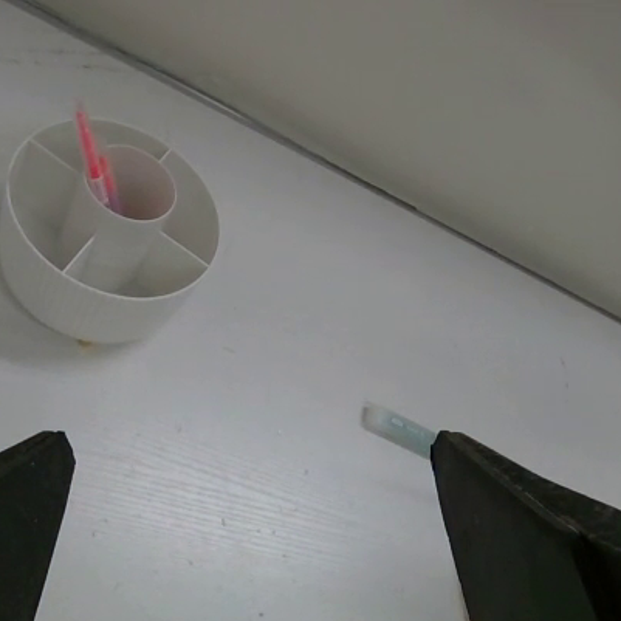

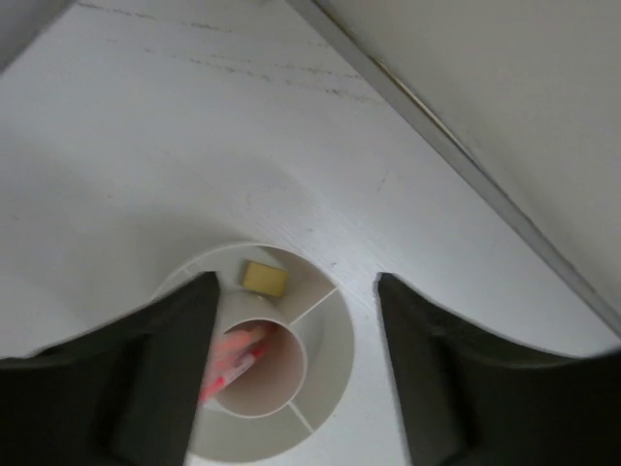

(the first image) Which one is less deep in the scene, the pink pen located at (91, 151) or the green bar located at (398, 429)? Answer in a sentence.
In the depth comparison of the pink pen located at (91, 151) and the green bar located at (398, 429), the closer one is the pink pen.
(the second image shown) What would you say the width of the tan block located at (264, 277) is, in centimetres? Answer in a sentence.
The tan block located at (264, 277) is approximately 2.3 centimetres in width.
